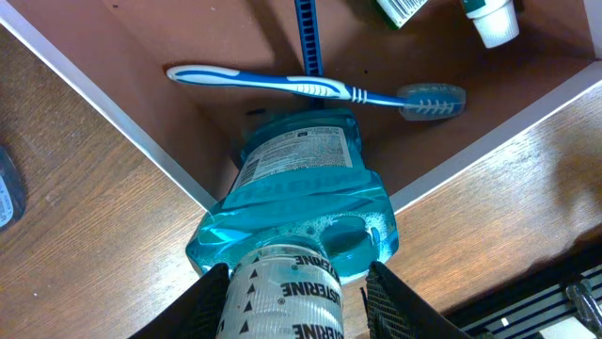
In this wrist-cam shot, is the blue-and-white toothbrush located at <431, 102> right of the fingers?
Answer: yes
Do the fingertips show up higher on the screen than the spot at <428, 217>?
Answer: no
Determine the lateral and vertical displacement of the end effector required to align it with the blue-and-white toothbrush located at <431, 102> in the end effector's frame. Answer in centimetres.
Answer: right 8 centimetres, then up 3 centimetres
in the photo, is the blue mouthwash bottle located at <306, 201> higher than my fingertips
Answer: yes
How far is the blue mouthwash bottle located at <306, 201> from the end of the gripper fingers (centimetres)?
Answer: about 3 centimetres
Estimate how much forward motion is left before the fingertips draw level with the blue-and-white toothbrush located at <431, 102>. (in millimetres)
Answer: about 108 millimetres
